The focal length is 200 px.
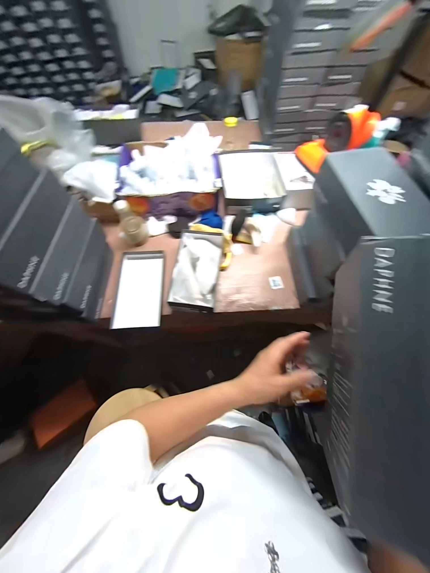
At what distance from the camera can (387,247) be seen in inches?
8.88

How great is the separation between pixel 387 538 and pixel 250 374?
20.7cm

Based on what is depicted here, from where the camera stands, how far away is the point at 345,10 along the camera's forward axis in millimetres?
662

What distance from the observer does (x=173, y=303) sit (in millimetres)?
657

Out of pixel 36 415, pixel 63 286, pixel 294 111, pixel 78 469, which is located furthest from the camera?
pixel 36 415

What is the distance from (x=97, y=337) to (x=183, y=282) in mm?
899

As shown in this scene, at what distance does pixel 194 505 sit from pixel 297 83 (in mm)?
1271

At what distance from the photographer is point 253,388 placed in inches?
12.89

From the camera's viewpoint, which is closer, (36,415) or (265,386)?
(265,386)

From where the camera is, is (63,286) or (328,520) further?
(63,286)

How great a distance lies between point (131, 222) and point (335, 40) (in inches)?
37.79

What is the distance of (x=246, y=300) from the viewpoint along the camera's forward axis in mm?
715

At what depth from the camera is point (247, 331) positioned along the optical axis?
975 millimetres

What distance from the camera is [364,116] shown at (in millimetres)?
646

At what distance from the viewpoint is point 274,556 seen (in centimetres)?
17.4

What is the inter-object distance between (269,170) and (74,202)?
0.77 m

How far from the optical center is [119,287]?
0.74m

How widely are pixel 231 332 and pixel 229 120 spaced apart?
968mm

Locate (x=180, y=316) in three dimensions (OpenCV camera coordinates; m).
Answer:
(-0.162, 0.142, 0.939)

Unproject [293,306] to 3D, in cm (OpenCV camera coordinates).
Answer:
(28.3, 7.1, 72.3)

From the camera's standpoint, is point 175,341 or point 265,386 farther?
point 175,341

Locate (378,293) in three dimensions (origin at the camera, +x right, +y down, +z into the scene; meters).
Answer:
(0.180, 0.007, 0.220)

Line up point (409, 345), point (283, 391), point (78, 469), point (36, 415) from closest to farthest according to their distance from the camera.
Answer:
point (409, 345) < point (78, 469) < point (283, 391) < point (36, 415)
